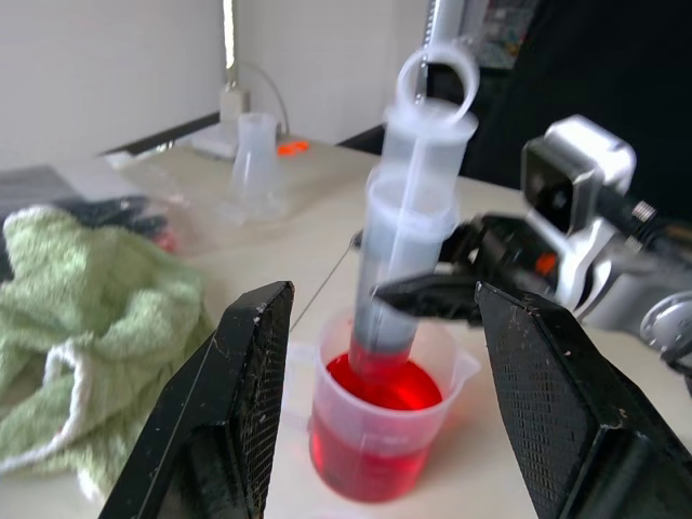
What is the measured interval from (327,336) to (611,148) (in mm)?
188

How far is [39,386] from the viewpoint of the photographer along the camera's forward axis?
0.325 metres

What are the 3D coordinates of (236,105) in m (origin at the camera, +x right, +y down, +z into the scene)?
(-0.194, -0.286, 0.772)

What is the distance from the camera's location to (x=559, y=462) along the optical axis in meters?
0.066

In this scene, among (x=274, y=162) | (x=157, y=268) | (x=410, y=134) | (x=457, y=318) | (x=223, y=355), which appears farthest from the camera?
(x=274, y=162)

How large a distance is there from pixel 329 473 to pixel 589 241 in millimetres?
211

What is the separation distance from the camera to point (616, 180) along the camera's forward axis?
0.612 ft

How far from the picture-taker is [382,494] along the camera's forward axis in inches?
10.91

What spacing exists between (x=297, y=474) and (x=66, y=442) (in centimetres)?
14.7

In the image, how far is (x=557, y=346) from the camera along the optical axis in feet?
0.226

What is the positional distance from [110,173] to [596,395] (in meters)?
0.540

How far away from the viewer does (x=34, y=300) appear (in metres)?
0.323

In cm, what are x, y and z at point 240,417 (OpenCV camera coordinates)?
(-1.5, 2.2, 6.1)

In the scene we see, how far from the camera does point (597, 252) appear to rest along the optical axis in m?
0.210

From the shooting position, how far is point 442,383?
0.281 meters

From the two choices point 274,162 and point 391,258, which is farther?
point 274,162

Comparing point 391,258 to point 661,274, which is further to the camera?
point 661,274

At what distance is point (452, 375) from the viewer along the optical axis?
272 millimetres

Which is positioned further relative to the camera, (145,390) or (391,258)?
(145,390)

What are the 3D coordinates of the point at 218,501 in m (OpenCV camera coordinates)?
(-0.019, 0.036, 0.063)

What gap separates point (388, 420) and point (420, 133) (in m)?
0.150

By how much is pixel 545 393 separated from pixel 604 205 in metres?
0.155

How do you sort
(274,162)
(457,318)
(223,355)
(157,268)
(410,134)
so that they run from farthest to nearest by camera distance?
(274,162), (157,268), (457,318), (410,134), (223,355)
